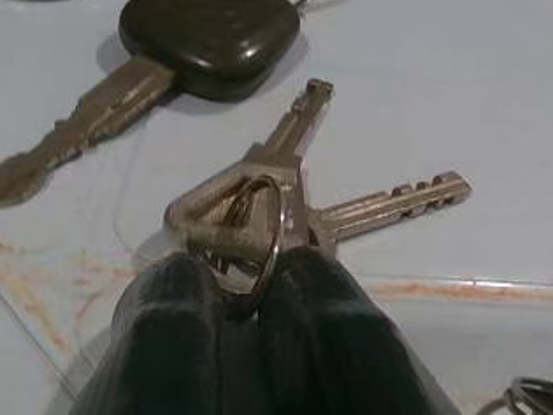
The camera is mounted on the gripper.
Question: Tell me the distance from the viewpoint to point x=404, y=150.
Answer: Estimated at 13.8 centimeters.

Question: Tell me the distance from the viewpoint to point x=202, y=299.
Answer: Estimated at 8.2 centimeters.

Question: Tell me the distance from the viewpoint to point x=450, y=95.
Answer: Estimated at 15.1 centimeters.

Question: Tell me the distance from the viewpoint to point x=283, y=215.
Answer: Estimated at 12.2 centimeters.

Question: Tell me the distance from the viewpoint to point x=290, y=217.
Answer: Estimated at 12.3 centimeters.

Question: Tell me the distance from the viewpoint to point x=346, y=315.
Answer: Estimated at 7.6 centimeters.

